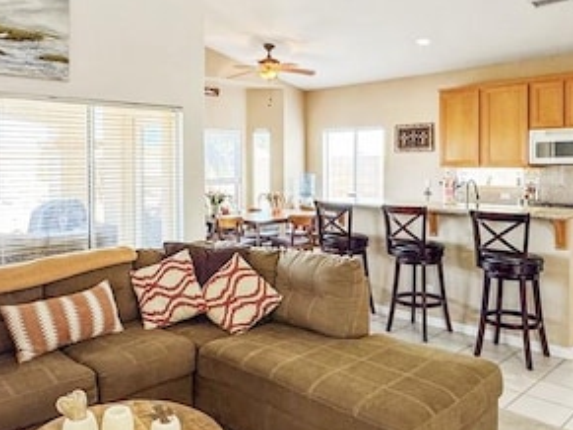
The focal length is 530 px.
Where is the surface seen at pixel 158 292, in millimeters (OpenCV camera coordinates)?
(-799, 456, 3332)

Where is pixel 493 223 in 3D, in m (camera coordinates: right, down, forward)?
(1.58, 0.03, 4.32)

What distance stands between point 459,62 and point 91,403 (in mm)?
5889

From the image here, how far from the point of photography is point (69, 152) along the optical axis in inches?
172

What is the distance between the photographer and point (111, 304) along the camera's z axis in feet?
10.3

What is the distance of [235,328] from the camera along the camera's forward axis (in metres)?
3.22

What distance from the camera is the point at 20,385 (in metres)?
2.47

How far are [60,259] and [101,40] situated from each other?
7.05ft

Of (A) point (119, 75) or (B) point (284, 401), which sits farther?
(A) point (119, 75)

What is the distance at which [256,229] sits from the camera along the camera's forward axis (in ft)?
19.9

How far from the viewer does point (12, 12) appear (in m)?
3.79

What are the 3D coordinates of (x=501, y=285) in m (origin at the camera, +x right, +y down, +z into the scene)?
(1.58, 0.48, 4.23)

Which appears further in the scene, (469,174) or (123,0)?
(469,174)

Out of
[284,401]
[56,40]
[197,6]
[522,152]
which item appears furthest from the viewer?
[522,152]

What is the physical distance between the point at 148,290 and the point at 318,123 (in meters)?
6.10

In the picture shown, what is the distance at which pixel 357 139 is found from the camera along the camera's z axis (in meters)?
8.50

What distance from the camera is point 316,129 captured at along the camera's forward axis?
29.4 feet

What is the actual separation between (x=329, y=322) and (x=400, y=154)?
205 inches

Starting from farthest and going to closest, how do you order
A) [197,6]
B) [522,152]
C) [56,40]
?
1. [522,152]
2. [197,6]
3. [56,40]

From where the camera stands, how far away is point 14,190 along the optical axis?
13.3 ft

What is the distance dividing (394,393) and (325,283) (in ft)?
2.91

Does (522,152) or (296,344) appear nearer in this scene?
(296,344)

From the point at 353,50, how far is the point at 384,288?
312 cm
